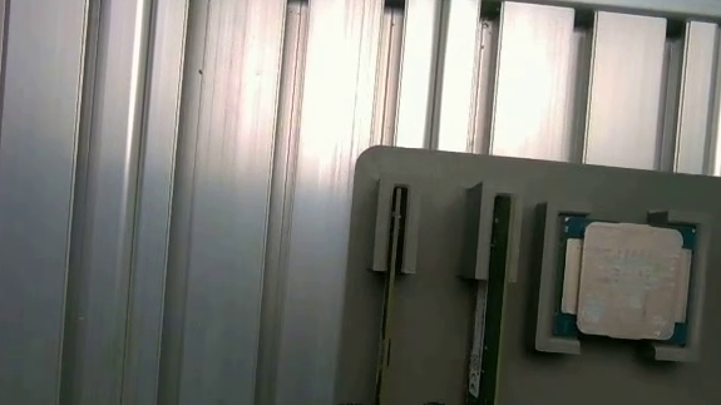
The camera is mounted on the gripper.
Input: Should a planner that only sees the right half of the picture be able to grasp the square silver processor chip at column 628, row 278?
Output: Yes
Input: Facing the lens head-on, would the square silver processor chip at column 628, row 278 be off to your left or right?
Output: Left
